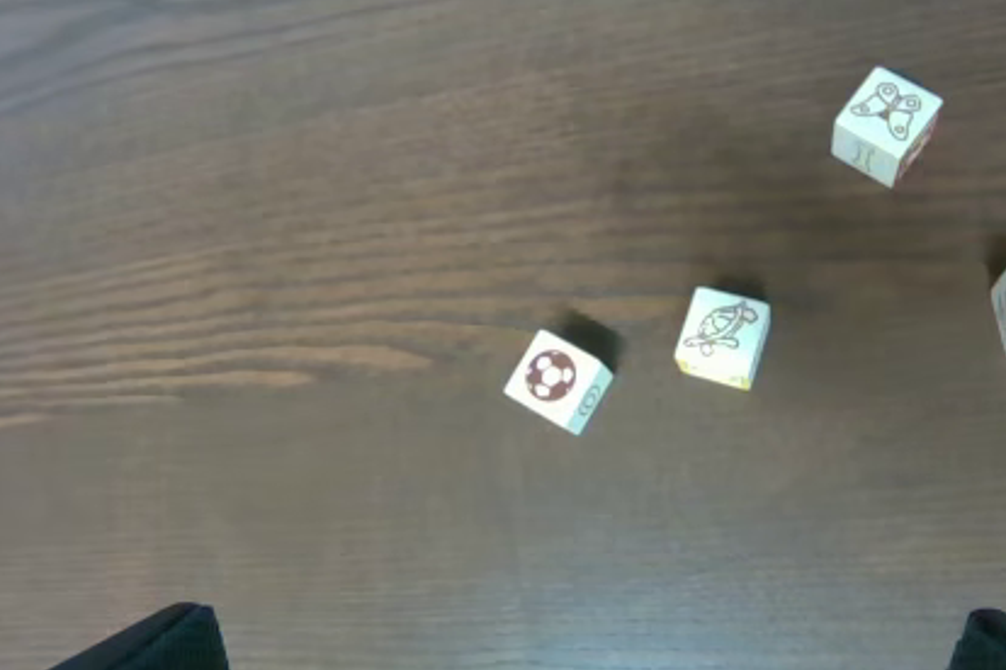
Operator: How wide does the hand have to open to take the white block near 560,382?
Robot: 0.036 metres
